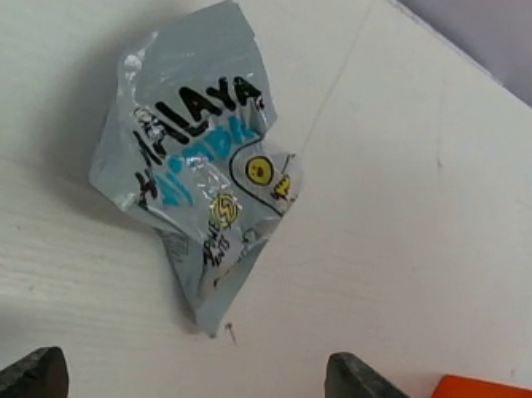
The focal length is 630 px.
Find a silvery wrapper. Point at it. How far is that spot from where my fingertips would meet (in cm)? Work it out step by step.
Where the fingertips would meet: pixel (193, 364), depth ≈ 14.9 cm
Silvery wrapper: pixel (187, 161), depth ≈ 21.0 cm
Forward = object depth − fingertip depth = 21.0 − 14.9 = 6.1 cm
Right of the fingertips ≈ -0.4 cm
Down from the fingertips ≈ -6.1 cm
Distance = √(forward² + right² + down²) = √(6.1² + (-0.4)² + (-6.1)²) = 8.6 cm
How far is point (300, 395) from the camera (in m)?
0.280
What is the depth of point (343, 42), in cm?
28.7
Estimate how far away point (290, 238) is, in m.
0.271
